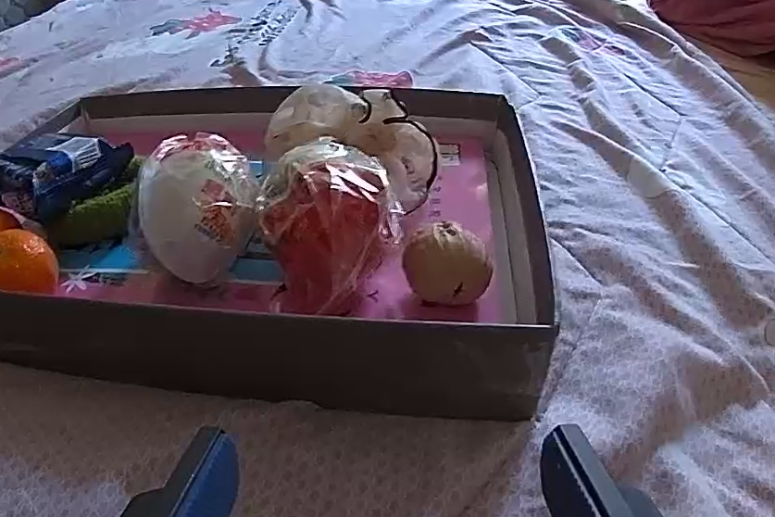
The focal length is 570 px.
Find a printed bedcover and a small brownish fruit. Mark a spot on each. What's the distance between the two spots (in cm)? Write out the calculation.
Printed bedcover: pixel (679, 242), depth ≈ 25.7 cm
Small brownish fruit: pixel (447, 264), depth ≈ 19.3 cm
Gap across the image ≈ 12.4 cm
Depth gap = 25.7 − 19.3 = 6.4 cm
Distance = √(gap across the image² + depth gap²) = √(12.4² + 6.4²) = 14.0 cm
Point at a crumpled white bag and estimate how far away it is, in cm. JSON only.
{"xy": [363, 126], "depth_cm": 25.4}
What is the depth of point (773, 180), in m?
0.32
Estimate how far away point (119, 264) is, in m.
0.23
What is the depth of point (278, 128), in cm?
25.8
